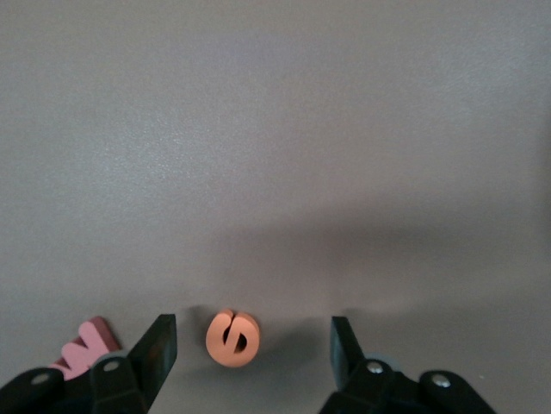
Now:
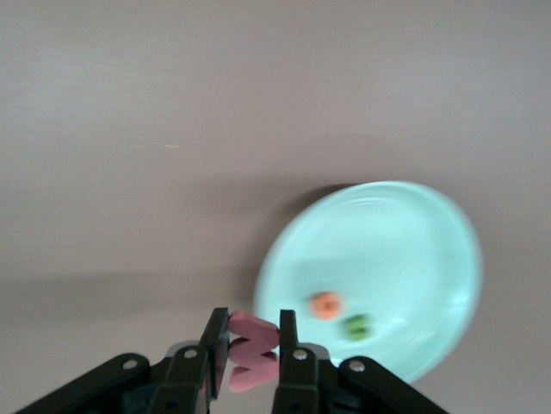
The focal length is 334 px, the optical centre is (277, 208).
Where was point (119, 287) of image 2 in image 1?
[361, 224]
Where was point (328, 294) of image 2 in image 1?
out of view
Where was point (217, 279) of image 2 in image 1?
[519, 184]
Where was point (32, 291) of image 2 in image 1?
[235, 250]
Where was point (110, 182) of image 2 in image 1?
[323, 52]
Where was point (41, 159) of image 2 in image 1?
[224, 40]
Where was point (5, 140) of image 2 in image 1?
[177, 25]
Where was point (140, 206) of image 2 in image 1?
[373, 80]
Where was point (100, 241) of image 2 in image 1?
[322, 149]
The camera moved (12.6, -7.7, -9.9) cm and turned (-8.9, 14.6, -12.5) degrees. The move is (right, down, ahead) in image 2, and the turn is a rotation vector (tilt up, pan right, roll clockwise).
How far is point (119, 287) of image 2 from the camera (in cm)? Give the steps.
Same point in image 1: (361, 224)
Lens distortion: small
Corrected for the turn = (361, 224) rotated by (8.9, -14.6, 12.5) degrees = (275, 181)
Parallax in x = 275 − 119 = 156 px
Pixels from centre = 275 − 277 = -2 px
Depth = (focal length × move right − pixels from centre × move ahead) ÷ parallax = (334 × 12.6 − (-2) × (-9.9)) ÷ 156 = (4208.4 − 19.8) ÷ 156 = 4188.6 ÷ 156 = 26.9 cm
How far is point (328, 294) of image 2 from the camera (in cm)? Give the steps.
Same point in image 1: out of view, so can't triangulate
Depth by eye ≈ 29.4 cm
